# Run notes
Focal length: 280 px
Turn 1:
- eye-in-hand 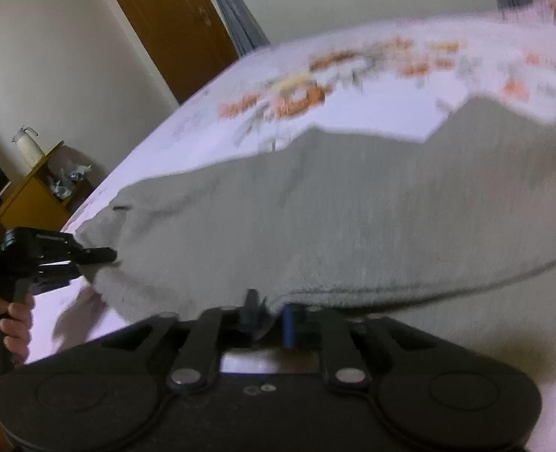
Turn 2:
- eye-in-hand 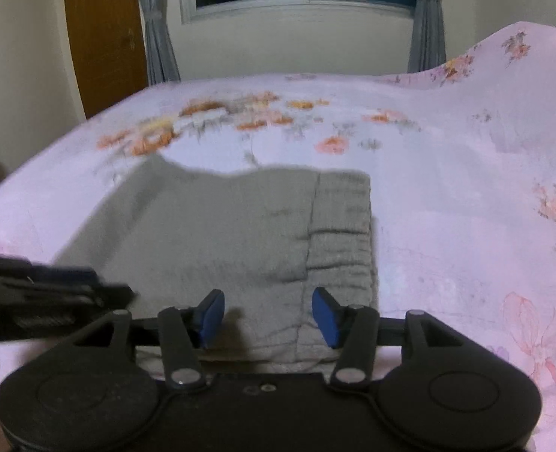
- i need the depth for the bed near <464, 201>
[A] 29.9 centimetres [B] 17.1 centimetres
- [A] 29.9 centimetres
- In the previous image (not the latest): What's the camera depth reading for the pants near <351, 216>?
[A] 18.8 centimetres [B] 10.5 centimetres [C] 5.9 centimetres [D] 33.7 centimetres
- [A] 18.8 centimetres
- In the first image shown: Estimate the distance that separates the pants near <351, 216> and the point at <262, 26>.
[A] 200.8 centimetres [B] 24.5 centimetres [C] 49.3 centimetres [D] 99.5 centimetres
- [A] 200.8 centimetres
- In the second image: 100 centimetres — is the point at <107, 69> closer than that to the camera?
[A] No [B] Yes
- [A] No
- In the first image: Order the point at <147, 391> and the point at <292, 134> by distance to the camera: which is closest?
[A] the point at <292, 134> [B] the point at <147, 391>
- [B] the point at <147, 391>
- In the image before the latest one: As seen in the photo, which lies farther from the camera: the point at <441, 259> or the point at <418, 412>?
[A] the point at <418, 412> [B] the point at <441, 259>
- [B] the point at <441, 259>
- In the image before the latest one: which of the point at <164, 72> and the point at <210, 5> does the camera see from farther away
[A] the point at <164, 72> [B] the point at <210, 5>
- [A] the point at <164, 72>
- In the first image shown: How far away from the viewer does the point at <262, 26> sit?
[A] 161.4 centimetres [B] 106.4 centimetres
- [A] 161.4 centimetres
